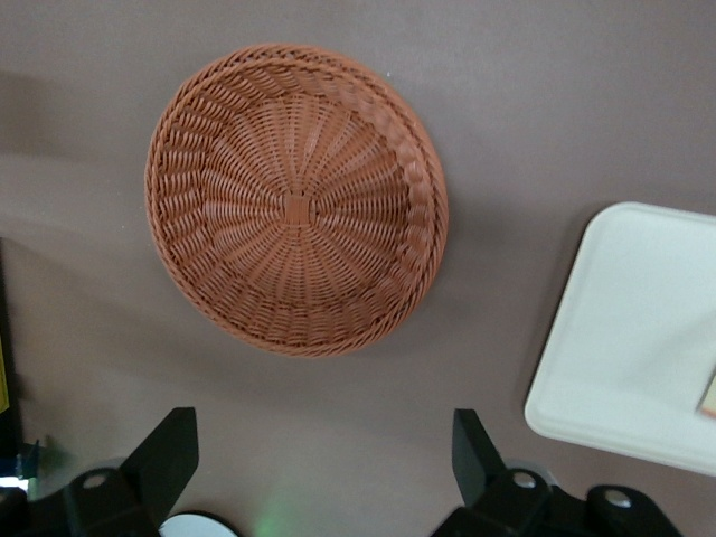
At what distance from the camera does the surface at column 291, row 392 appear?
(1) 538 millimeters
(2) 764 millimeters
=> 1
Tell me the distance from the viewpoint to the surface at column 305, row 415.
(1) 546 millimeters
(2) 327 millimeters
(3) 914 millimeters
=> 1
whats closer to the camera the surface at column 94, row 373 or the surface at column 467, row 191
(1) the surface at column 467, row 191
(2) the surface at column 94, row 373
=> 1
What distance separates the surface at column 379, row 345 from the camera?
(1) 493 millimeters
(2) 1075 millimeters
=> 1
